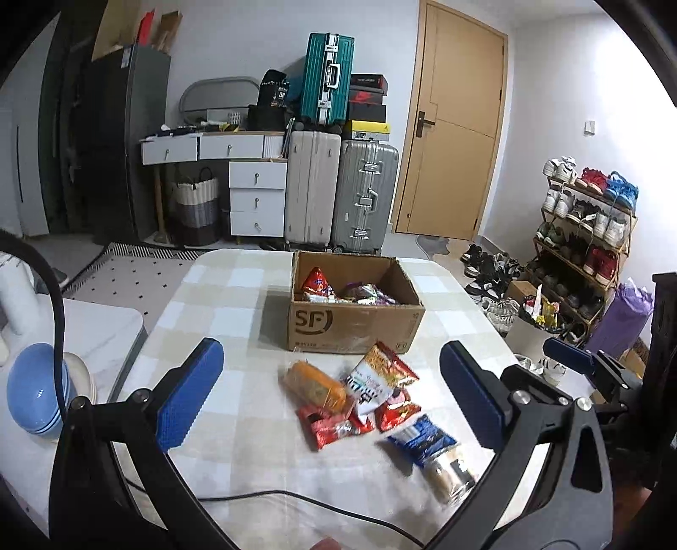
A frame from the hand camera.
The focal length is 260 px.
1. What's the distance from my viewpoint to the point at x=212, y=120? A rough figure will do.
Around 1.87 m.
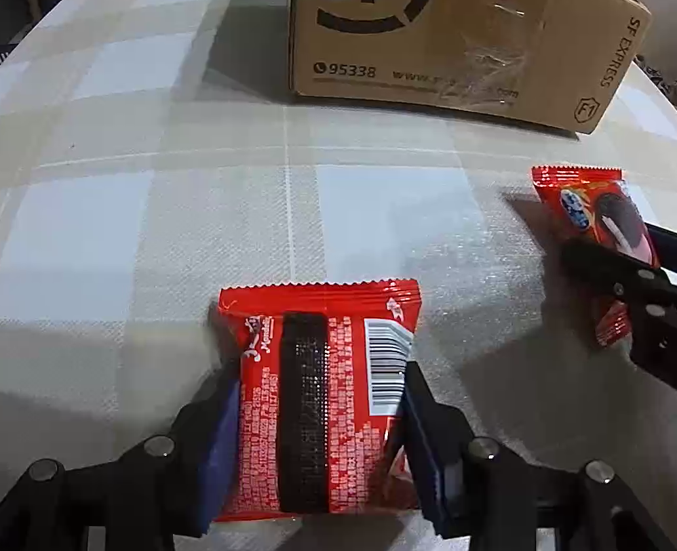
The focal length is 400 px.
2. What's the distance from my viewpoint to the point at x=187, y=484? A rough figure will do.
Around 0.07 m.
